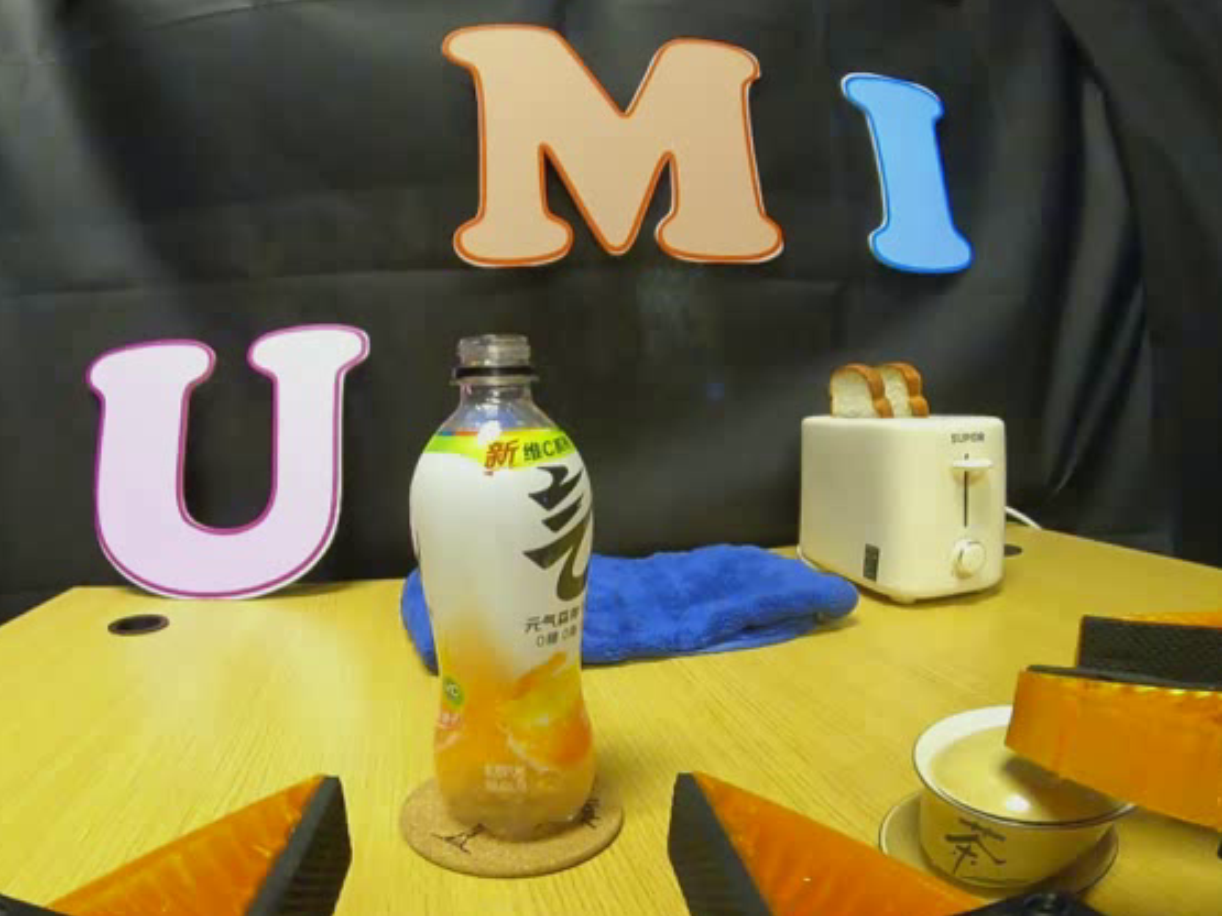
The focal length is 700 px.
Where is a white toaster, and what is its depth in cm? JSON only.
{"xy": [899, 474], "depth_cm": 47.6}
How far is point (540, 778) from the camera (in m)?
0.23
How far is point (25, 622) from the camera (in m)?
0.53
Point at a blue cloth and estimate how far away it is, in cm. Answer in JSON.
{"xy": [703, 600], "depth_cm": 47.1}
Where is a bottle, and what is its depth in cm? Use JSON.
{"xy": [498, 507], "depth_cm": 20.5}
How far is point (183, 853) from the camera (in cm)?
10.3
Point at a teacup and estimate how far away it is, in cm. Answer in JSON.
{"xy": [1007, 826], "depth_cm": 13.7}
